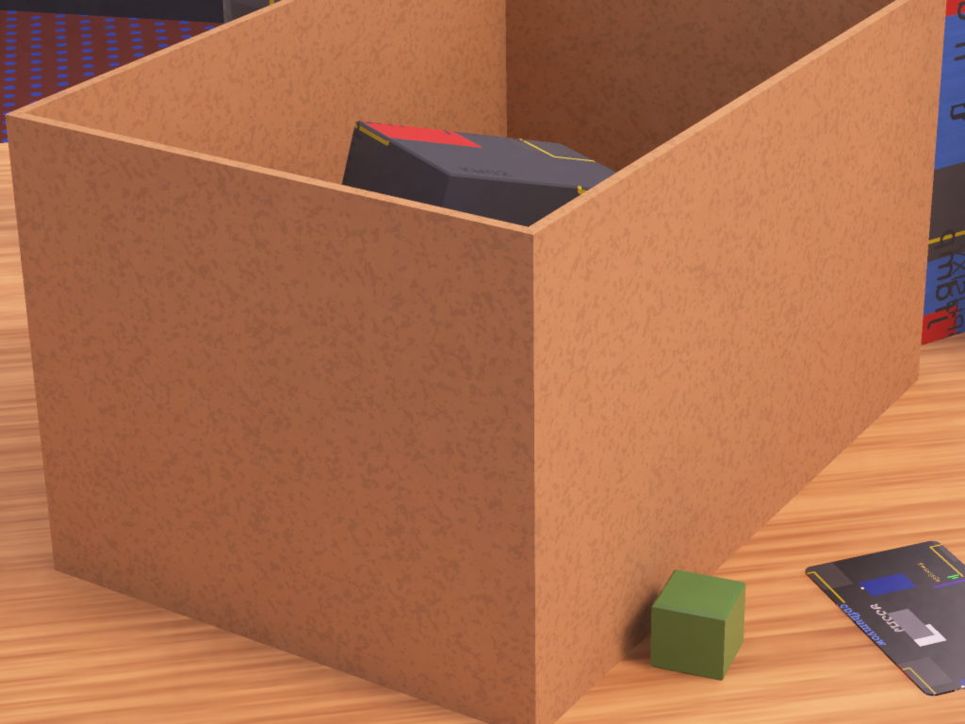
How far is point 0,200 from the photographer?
1.142 m

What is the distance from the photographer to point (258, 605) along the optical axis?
764mm

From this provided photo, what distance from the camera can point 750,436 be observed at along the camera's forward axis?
2.652 feet

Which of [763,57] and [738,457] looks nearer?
[738,457]

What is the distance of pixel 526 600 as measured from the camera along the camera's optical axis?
2.289 ft

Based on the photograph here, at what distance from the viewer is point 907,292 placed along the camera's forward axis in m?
0.910

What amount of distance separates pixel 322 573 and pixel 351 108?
23.1cm

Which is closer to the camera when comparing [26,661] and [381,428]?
[381,428]

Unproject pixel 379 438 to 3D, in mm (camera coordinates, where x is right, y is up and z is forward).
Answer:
(-32, -24, 706)

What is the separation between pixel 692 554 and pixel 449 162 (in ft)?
0.518

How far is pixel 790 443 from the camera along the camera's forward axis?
2.760 feet

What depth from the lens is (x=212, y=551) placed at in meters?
0.767

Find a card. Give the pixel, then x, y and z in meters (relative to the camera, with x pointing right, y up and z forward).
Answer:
[906,609], at (0.144, -0.084, 0.782)

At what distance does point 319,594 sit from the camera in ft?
2.448

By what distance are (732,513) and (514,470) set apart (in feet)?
0.501

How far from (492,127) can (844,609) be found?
0.306 m

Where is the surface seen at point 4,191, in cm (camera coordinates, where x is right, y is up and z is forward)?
(-23.9, 8.5, 115.3)

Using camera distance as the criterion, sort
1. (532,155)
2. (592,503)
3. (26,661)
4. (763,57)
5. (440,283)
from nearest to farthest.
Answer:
(440,283)
(592,503)
(26,661)
(532,155)
(763,57)
